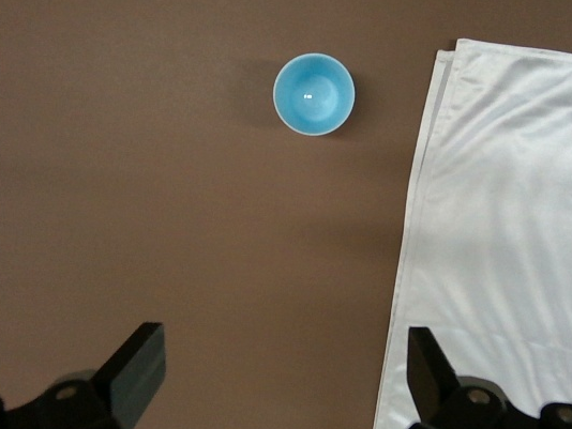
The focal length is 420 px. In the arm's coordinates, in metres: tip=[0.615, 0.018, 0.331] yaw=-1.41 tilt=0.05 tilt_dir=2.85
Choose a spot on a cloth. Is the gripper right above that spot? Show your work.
Cloth: at (525, 269)
Spot straight below the gripper: (311, 202)
Error right in the image ≈ 0.259 m
Error up in the image ≈ -0.086 m
Image right, in the arm's axes = (cos(yaw), sin(yaw)) = (cos(-1.41), sin(-1.41)) = (0.160, -0.987)
Image up, in the arm's axes = (-sin(yaw), cos(yaw)) = (0.987, 0.160)
Move = error right * image right + error up * image up = 0.259 * (0.160, -0.987) + (-0.086) * (0.987, 0.160) = (-0.043, -0.269) m
Target = tip + move = (0.615, 0.018) + (-0.043, -0.269) = (0.572, -0.251) m
Length of the move = sqrt((-0.043)^2 + (-0.269)^2) = 0.272 m
Lined up (within 0.02 m)? 0.272 >= 0.02, so no
